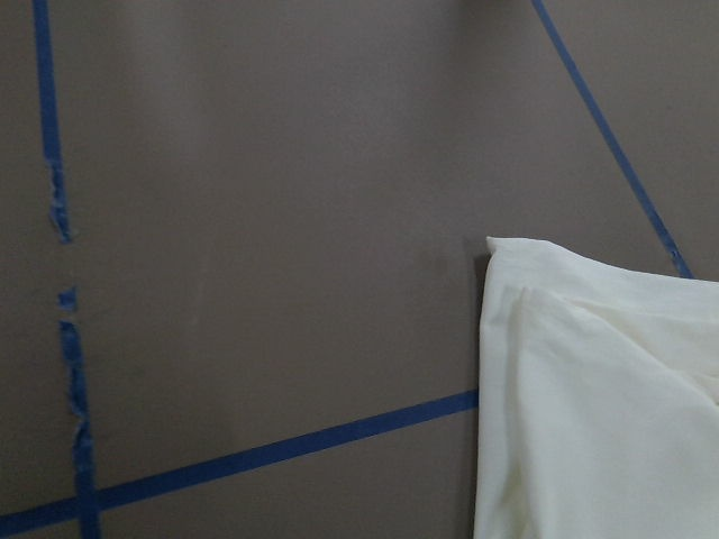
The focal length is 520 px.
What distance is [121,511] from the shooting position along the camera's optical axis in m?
0.27

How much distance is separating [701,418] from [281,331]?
27.0 centimetres

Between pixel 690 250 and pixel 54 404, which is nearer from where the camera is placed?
pixel 54 404

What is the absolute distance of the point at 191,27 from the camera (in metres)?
0.42

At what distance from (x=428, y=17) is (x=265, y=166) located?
8.30 inches

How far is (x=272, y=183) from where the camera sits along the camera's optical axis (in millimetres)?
368

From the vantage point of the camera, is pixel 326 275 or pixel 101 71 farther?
pixel 101 71

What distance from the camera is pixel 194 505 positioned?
0.917ft

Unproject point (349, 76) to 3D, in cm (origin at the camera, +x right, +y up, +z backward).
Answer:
(-0.8, 15.6, -41.7)

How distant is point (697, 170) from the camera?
418mm

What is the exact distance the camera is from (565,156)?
0.41 metres

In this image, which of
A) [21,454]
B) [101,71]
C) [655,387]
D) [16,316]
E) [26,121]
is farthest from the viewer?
[101,71]

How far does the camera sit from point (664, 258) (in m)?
0.38

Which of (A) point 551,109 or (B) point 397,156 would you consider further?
(A) point 551,109

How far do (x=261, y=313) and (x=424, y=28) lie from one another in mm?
290

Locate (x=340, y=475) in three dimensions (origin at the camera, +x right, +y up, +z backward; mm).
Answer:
(-11, -115, -296)

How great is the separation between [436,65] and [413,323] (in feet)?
0.75

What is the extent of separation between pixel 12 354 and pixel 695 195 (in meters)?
0.49

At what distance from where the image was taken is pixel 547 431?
0.32m

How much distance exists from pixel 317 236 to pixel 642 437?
241 mm

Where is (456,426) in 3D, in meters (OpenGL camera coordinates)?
(0.058, -0.092, -0.314)

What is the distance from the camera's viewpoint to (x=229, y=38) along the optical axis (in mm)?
419

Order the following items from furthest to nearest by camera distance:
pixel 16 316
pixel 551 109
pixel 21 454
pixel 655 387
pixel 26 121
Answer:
pixel 551 109
pixel 26 121
pixel 655 387
pixel 16 316
pixel 21 454
